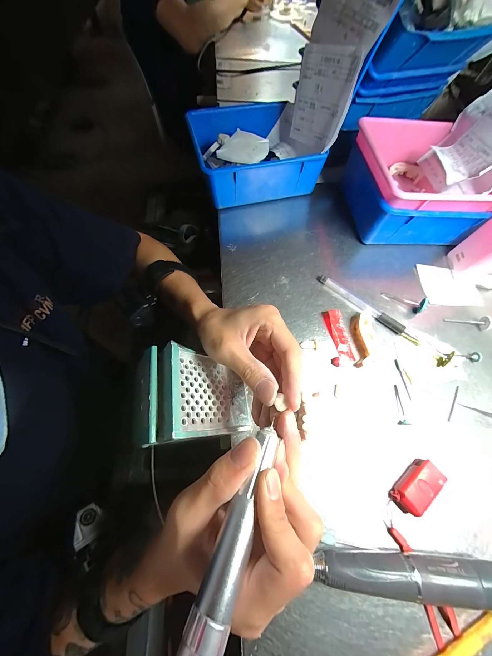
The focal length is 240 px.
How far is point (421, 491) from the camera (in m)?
0.20
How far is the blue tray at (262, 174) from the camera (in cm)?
36.8
